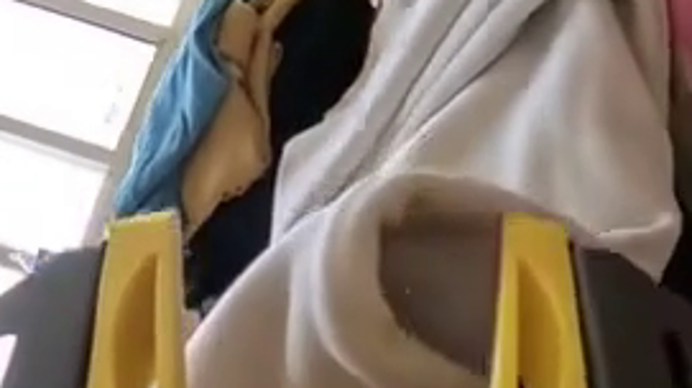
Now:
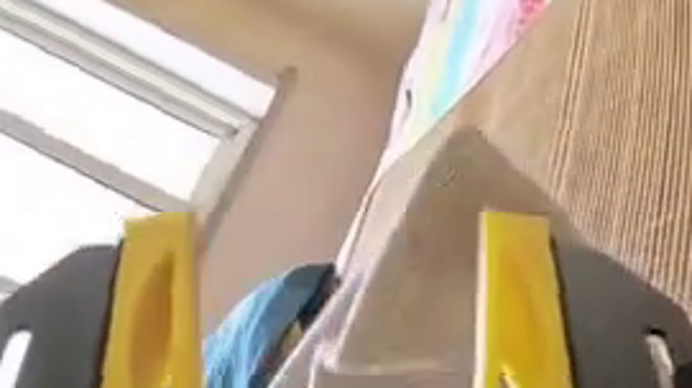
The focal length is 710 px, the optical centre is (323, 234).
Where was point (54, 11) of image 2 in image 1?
out of view
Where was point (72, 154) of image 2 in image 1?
[57, 0]
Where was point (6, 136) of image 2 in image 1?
out of view
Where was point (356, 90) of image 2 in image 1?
out of view
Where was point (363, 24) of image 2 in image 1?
out of view
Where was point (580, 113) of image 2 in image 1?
out of view
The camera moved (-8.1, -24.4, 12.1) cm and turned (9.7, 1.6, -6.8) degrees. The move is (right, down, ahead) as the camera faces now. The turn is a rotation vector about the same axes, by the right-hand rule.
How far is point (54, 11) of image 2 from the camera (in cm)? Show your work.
Match in image 1: out of view, so can't triangulate
Estimated depth ≈ 228.5 cm
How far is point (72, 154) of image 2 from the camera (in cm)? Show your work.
Match in image 1: (57, 0)
Lens distortion: too large to triangulate
Estimated depth ≈ 216.3 cm
